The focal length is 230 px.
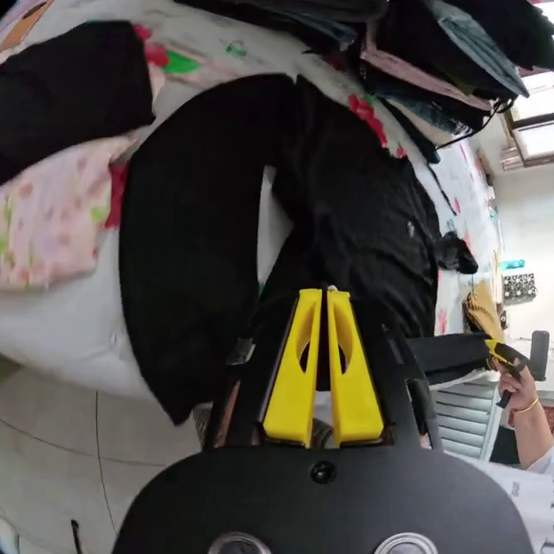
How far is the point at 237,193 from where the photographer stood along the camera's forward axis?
0.249m

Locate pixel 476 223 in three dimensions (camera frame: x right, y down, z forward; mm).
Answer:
(1028, -305, 913)

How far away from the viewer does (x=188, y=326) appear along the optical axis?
0.681 feet

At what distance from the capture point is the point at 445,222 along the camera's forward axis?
1.986 feet

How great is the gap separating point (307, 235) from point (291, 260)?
4.2 cm

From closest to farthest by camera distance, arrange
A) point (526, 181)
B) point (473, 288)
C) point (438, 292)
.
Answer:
point (438, 292)
point (473, 288)
point (526, 181)

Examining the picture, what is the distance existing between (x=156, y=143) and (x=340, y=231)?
252 millimetres

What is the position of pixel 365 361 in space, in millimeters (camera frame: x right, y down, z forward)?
(30, 30, 75)

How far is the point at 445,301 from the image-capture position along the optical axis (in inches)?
21.27

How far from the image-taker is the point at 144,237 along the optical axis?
19.5cm

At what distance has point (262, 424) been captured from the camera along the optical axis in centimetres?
6.2

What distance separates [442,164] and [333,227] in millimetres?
742

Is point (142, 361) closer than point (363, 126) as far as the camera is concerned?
Yes

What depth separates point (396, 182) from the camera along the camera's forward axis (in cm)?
43.0

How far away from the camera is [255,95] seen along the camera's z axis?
260 mm

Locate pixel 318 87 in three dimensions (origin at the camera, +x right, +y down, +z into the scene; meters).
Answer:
(0.058, -0.355, 0.352)

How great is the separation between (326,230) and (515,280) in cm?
199.9

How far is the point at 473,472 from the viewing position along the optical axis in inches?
1.21

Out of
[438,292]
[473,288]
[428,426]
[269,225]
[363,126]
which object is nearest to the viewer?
[428,426]

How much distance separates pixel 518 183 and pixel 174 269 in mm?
2676

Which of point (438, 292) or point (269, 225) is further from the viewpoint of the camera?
point (438, 292)

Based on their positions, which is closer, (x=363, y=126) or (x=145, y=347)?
(x=145, y=347)

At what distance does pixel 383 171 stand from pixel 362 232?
174mm
